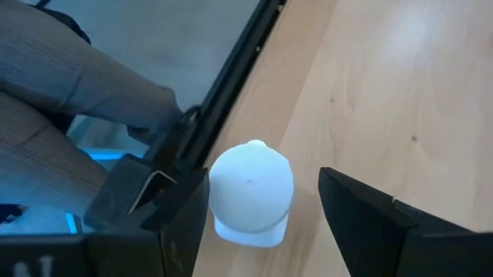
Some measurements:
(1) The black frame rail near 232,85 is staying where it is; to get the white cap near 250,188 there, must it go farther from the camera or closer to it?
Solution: farther
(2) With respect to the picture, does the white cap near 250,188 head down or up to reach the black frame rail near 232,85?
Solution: up
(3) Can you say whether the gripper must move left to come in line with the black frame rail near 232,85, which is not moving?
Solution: yes
